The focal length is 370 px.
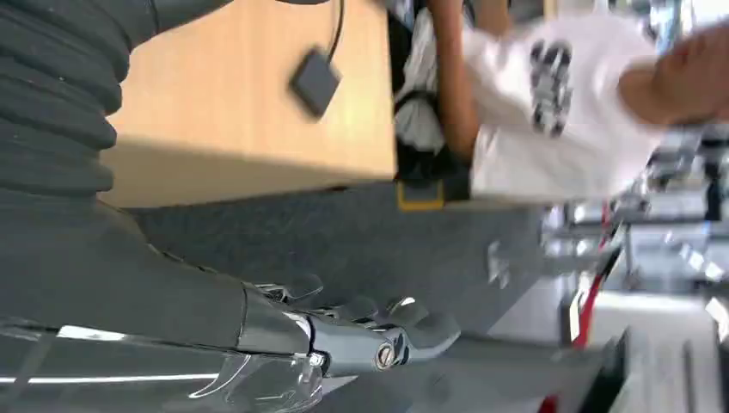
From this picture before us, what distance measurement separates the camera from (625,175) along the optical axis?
0.679 metres

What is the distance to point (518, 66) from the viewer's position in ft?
2.389

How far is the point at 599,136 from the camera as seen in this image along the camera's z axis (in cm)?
67.7

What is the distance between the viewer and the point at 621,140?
26.38 inches
